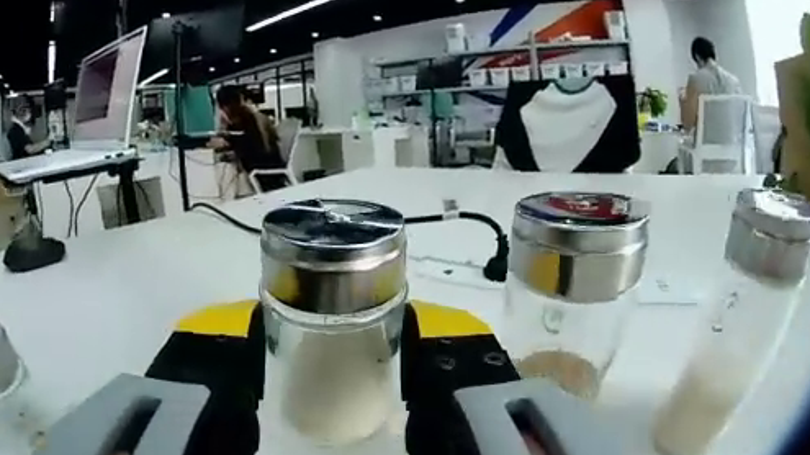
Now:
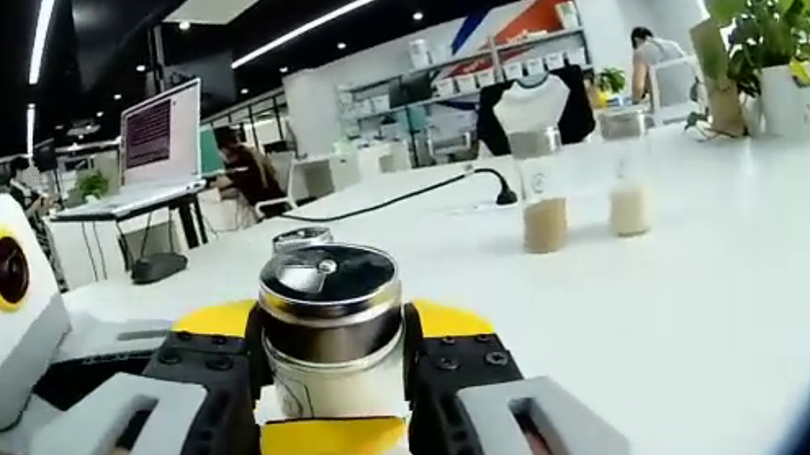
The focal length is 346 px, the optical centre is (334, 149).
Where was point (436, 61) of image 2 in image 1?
[471, 49]
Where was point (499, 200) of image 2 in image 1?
[488, 270]
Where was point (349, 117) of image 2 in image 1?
[374, 92]
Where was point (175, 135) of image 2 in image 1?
[117, 90]
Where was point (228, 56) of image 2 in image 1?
[239, 11]
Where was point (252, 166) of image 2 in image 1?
[252, 130]
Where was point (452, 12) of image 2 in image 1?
[496, 1]
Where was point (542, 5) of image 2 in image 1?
[590, 10]
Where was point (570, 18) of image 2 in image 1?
[617, 29]
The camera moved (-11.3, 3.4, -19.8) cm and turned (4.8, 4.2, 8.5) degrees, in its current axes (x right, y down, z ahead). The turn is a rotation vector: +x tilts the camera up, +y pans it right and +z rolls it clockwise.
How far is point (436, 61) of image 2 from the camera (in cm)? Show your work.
Match in image 1: (471, 49)
Lens distortion: too large to triangulate
Depth ≈ 517.6 cm
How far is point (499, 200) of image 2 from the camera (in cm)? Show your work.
Match in image 1: (488, 270)
Lens distortion: too large to triangulate
Depth ≈ 48.1 cm
